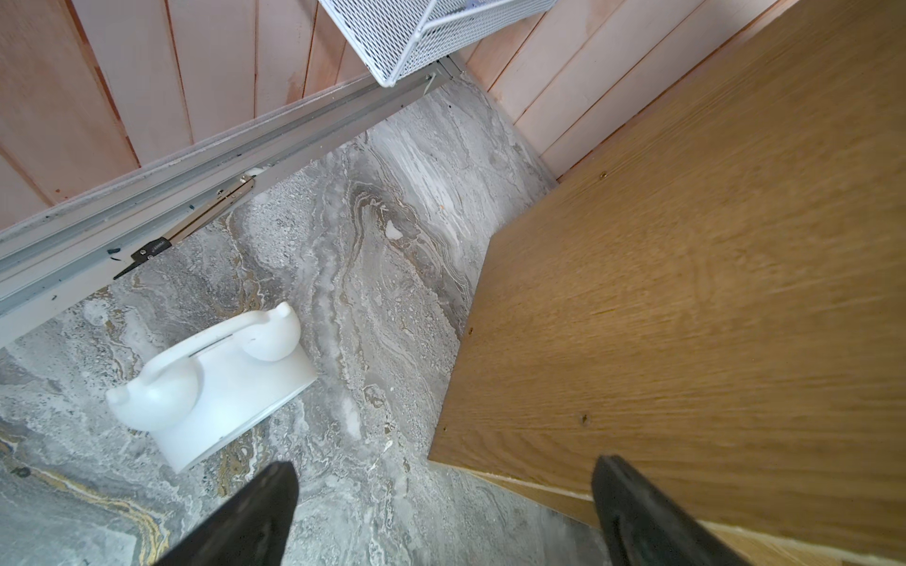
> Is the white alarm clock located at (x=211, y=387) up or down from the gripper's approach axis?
down
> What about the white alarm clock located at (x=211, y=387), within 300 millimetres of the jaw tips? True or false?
true
